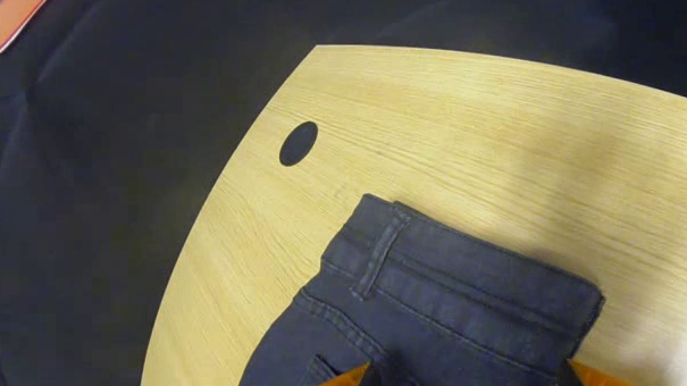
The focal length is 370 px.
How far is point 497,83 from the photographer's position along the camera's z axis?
0.742 ft

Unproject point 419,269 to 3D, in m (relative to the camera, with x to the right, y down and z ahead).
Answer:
(0.039, 0.045, 0.182)

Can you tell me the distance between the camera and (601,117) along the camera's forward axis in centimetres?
16.5

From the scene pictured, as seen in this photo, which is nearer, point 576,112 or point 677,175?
point 677,175

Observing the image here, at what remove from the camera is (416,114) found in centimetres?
26.3

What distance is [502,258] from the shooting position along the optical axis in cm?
15.7

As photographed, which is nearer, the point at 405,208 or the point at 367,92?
the point at 405,208

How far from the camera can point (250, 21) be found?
0.382 metres

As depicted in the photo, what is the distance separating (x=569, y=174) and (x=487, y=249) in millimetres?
66

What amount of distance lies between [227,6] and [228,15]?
0.013 metres

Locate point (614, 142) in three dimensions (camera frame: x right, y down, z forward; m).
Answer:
(0.143, -0.035, 0.154)

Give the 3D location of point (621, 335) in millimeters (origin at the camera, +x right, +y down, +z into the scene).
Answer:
(119, 72, 113)

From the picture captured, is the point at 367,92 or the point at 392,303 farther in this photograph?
the point at 367,92

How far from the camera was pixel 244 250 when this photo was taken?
33.7cm

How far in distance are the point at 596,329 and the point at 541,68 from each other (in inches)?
7.61

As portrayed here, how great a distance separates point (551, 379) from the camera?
0.385 feet

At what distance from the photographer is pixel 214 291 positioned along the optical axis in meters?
0.352

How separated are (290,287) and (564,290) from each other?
0.653ft

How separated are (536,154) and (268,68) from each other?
35.8cm

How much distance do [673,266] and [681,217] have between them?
29 mm

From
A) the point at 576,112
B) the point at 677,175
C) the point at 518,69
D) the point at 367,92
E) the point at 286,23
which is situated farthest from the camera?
the point at 286,23

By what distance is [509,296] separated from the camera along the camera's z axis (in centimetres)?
14.6

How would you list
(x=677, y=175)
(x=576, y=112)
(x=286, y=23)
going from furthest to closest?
(x=286, y=23) > (x=576, y=112) > (x=677, y=175)
